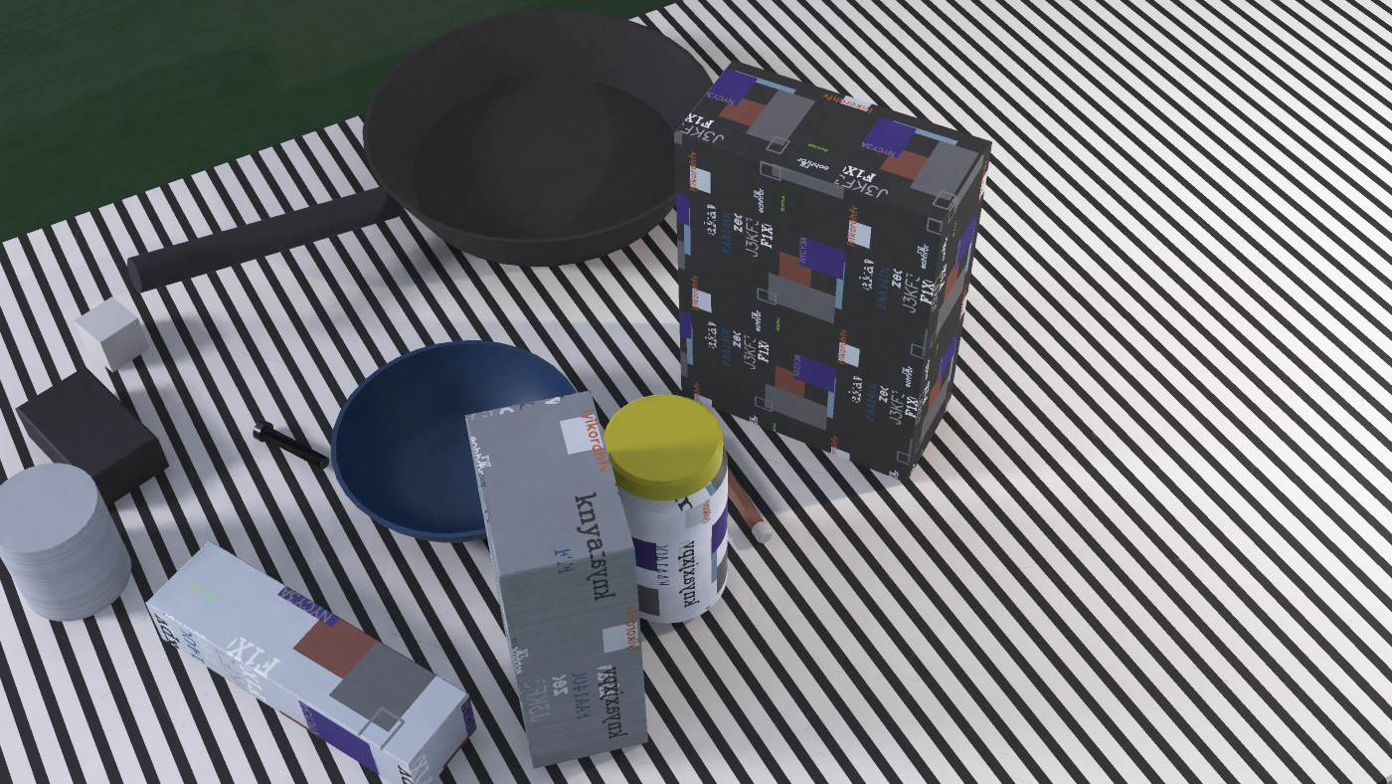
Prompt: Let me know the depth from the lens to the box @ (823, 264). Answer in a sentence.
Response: The distance from the camera to the box @ (823, 264) is 85.8cm.

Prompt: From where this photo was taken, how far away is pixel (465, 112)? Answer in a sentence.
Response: The picture puts pixel (465, 112) at a depth of 117.0cm.

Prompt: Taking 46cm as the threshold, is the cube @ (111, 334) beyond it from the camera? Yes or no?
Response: Yes

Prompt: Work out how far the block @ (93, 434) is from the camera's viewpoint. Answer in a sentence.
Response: The block @ (93, 434) appears at a camera distance of 94.9cm.

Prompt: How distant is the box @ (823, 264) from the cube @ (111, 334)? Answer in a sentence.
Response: The segment joining the cube @ (111, 334) and the box @ (823, 264) has a length of 44.7cm.

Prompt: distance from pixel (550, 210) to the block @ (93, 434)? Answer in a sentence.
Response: The real-world distance between pixel (550, 210) and the block @ (93, 434) is approximately 32.8cm.

